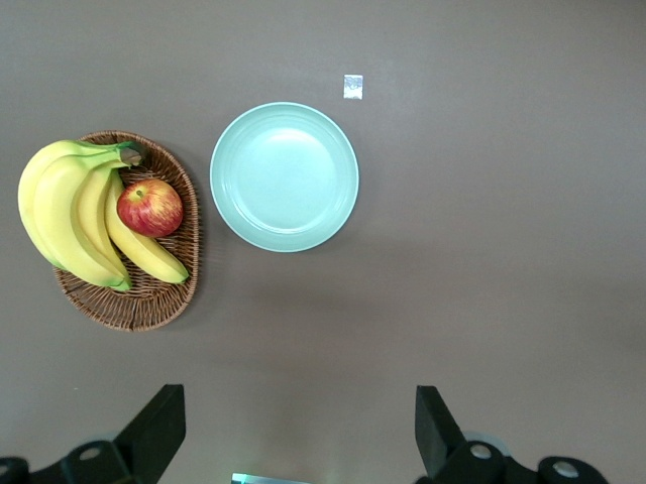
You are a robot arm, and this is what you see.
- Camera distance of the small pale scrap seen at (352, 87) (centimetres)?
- 51.3 cm, roughly.
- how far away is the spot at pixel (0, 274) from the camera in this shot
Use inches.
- Somewhere near 23.0 in.
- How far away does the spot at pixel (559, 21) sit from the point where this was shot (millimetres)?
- Roughly 490 mm from the viewpoint.
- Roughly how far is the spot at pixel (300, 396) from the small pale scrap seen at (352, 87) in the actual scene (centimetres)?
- 47.0 cm or so.
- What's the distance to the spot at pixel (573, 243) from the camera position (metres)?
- About 0.557 m from the camera.
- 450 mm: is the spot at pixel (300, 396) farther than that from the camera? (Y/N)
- Y
